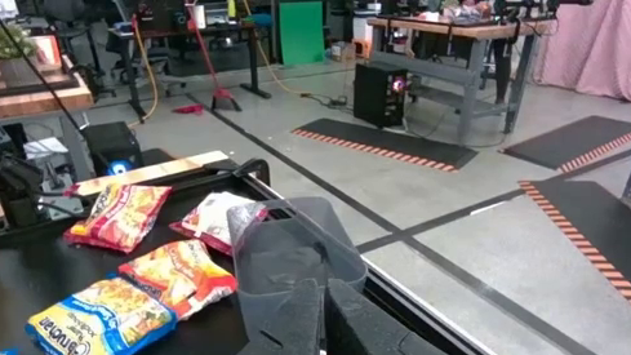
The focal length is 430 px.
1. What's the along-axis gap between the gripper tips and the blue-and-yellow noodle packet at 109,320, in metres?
0.299 m from the fingertips.
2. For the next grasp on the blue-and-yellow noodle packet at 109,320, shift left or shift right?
The answer is left.
